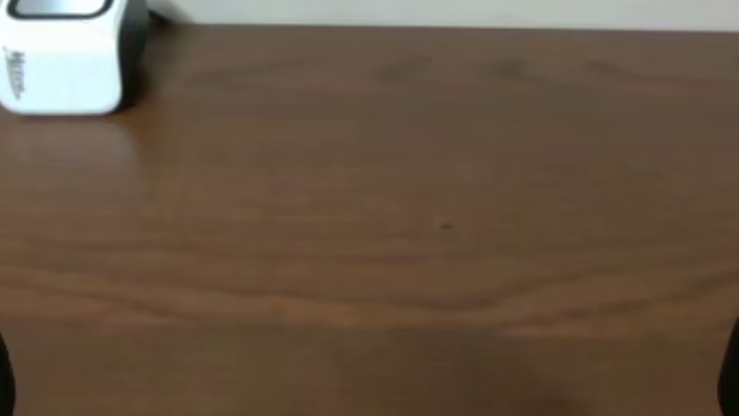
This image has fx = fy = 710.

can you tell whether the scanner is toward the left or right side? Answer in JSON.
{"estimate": "left"}
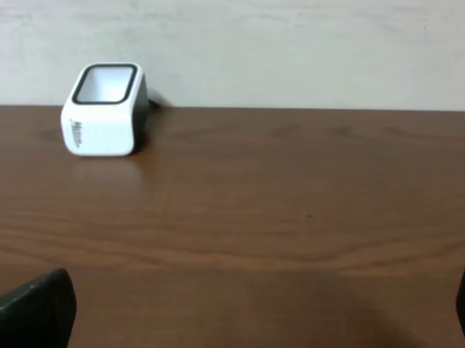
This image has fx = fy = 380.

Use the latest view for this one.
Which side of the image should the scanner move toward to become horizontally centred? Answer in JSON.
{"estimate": "right"}
